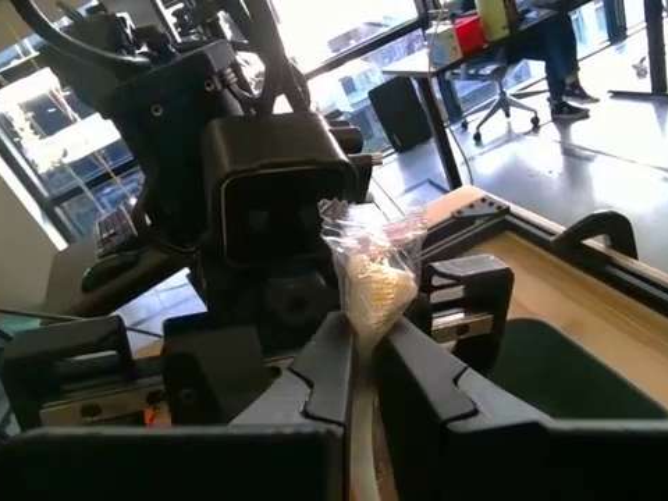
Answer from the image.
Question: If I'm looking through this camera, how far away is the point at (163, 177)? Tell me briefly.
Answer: The scene depth at the point at (163, 177) is 0.201 metres.

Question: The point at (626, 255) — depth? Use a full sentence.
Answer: In this image, the depth of the point at (626, 255) is roughly 0.488 metres.

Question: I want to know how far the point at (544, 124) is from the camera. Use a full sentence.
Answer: The point at (544, 124) has a depth from the camera of 3.079 metres.

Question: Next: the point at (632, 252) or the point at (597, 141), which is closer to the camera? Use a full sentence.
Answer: In the depth comparison of the point at (632, 252) and the point at (597, 141), the closer one is the point at (632, 252).

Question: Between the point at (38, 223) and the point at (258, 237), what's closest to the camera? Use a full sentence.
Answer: The nearer to the camera, of the point at (38, 223) and the point at (258, 237), is the point at (258, 237).

